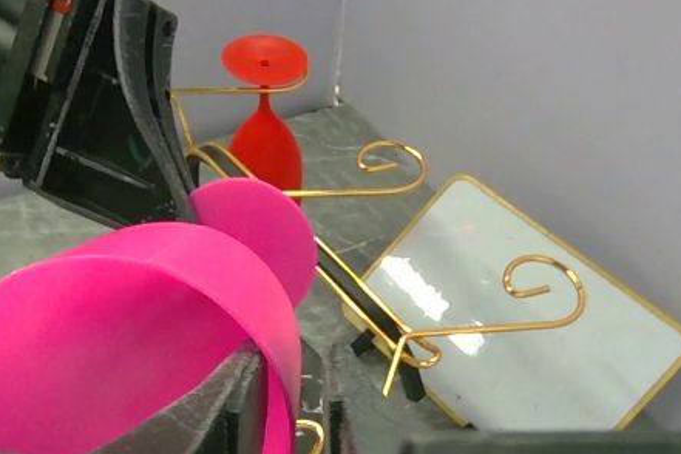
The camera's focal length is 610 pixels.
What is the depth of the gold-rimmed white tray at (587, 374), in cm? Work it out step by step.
Actual span ≈ 29.7 cm
Edges: (391, 246), (633, 418)
Apparent span = √((633 - 391)² + (418 - 246)²) = 297 px
Depth = focal length · actual span / apparent span = 610 · 29.7 / 297 = 61.0 cm
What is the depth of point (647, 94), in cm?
54.1
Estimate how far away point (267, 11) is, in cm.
84.9
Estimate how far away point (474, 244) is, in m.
0.657
